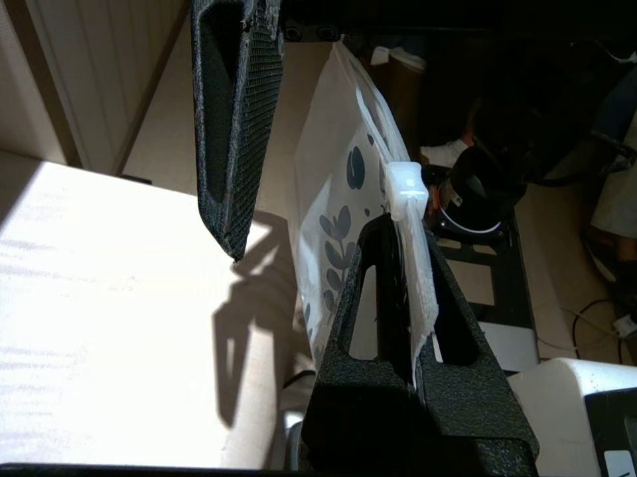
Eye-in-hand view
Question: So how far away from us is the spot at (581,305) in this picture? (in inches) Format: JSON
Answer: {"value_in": 53.6}

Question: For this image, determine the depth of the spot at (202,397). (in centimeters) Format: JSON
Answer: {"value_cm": 28.1}

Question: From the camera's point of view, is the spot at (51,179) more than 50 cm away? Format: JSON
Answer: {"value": false}

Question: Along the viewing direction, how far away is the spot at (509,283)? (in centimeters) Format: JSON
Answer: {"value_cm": 50.0}

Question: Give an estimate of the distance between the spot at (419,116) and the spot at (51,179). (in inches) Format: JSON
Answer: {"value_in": 48.5}

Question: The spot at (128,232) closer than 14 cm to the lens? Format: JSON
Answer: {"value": false}

